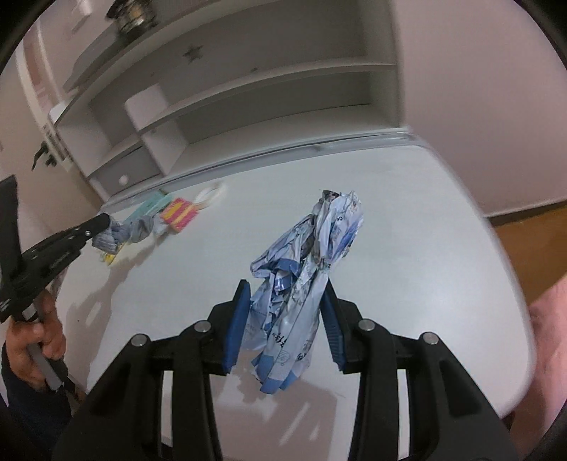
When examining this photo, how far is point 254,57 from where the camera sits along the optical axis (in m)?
0.345

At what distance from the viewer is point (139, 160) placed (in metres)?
0.391

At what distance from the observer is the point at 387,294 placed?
0.535 ft

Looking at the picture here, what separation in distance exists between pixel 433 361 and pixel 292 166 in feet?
0.975

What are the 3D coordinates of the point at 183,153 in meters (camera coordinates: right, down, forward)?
(-0.249, -0.195, 0.468)

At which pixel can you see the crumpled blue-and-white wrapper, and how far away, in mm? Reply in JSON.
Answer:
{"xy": [308, 262], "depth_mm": 108}

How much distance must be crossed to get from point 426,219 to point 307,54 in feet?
1.314

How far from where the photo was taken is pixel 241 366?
0.499 ft

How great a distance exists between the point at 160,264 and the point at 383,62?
0.463 meters

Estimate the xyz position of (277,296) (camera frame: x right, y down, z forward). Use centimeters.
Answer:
(-0.4, 3.2, 10.7)

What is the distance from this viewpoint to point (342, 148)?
313 millimetres

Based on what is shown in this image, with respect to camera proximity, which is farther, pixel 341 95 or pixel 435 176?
pixel 341 95

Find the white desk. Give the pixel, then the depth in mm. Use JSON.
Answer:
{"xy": [408, 213], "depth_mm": 208}

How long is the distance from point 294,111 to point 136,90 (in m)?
0.410

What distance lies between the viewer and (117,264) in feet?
0.901

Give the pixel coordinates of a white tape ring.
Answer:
(209, 193)

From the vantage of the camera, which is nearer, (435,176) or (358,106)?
(435,176)

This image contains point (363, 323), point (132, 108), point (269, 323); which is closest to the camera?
point (363, 323)

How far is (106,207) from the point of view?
0.431 meters

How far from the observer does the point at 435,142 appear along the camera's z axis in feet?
1.662
